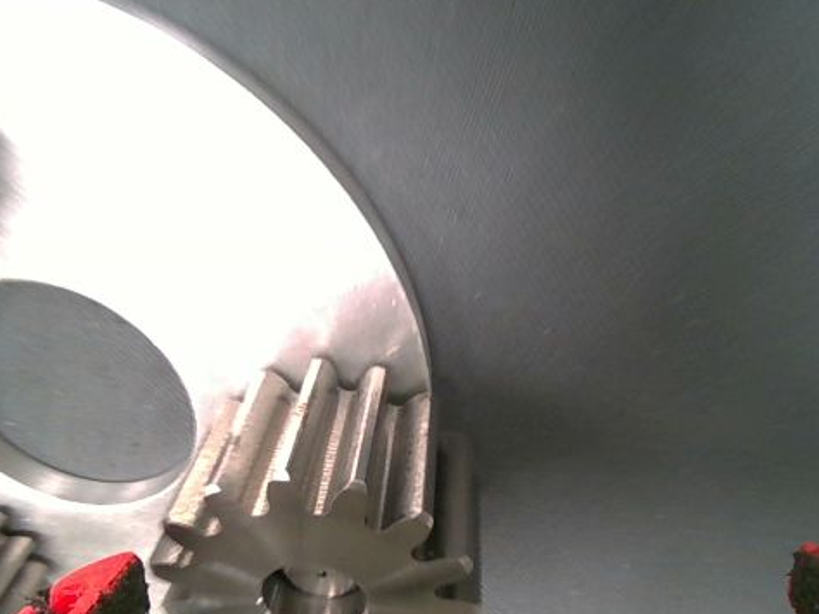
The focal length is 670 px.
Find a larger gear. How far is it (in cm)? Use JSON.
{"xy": [308, 557], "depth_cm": 9.5}
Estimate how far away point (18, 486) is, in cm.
12.9
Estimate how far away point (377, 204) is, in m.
0.101
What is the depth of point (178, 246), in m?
0.100
